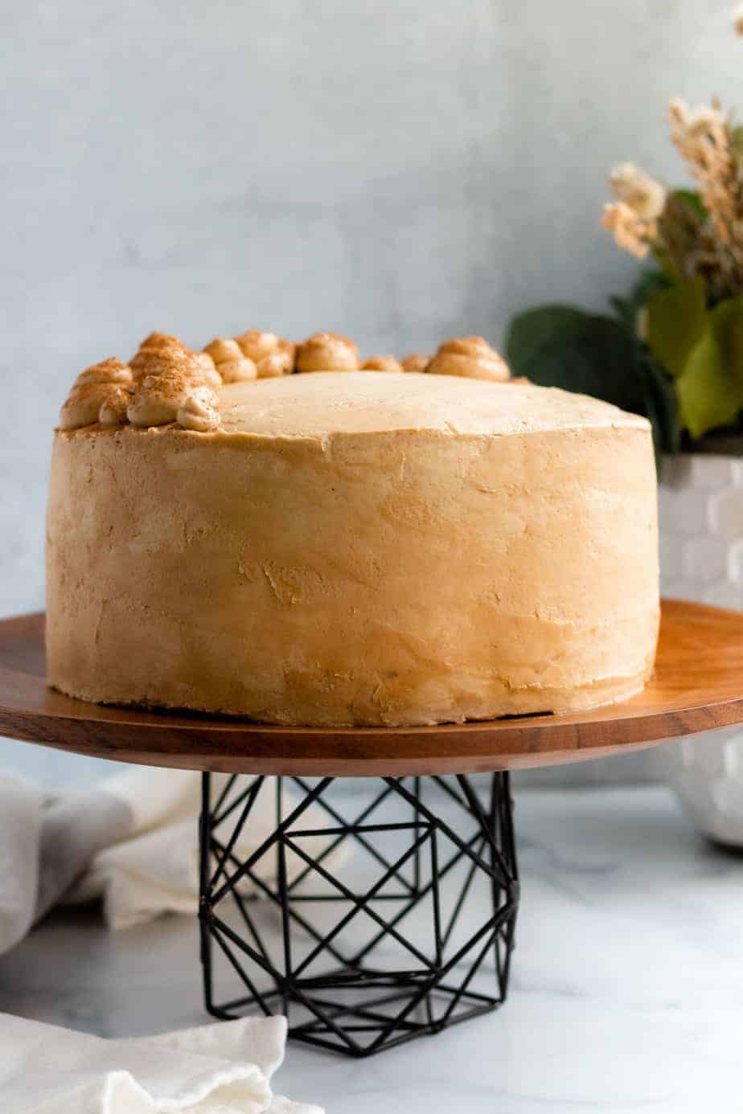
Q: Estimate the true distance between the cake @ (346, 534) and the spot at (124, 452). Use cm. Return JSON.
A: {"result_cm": 8.3}
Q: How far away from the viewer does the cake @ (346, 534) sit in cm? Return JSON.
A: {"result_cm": 64.7}
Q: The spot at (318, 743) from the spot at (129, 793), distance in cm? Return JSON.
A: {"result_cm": 29.5}
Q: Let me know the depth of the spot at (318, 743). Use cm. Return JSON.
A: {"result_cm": 61.4}
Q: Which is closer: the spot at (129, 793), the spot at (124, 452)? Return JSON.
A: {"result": "spot at (124, 452)"}
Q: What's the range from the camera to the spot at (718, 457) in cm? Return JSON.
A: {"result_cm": 93.5}
